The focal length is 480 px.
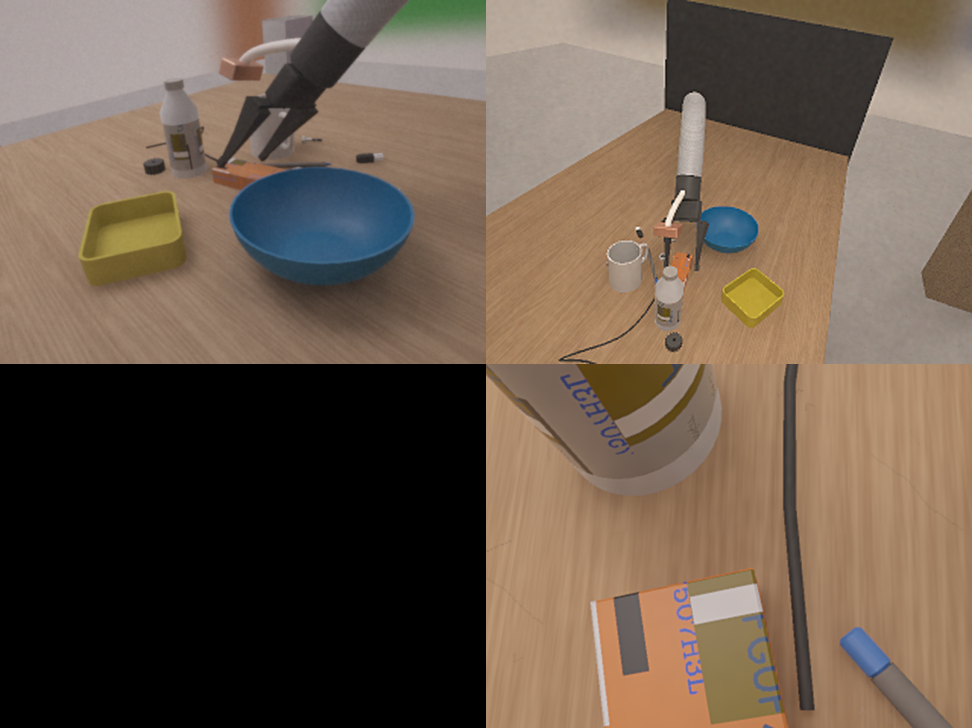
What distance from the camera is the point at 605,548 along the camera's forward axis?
0.556ft

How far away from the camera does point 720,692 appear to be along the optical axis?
0.413 ft

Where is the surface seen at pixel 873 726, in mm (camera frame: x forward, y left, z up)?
(144, -41, -52)

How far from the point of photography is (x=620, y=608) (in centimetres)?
13.5

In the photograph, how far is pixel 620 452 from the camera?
143mm

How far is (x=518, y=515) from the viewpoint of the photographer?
0.178 meters

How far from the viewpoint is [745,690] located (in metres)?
0.125

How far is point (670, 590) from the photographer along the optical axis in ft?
0.444

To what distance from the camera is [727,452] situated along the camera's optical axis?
0.174 metres

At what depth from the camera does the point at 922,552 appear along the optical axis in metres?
0.157

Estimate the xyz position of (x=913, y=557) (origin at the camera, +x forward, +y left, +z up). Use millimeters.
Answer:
(157, -56, -4)
